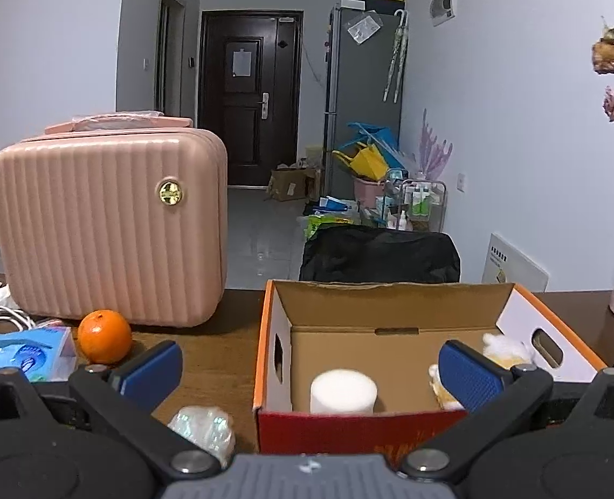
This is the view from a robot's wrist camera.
Tell me the distance from the camera to the point at <233, 158>. Roughly is fine. -> 4.7 metres
what depth is the point at <166, 32> at
Roughly is fine. -> 3.3 metres
nearer the camera? the point at <547, 233> or the point at <490, 212> -> the point at <547, 233>
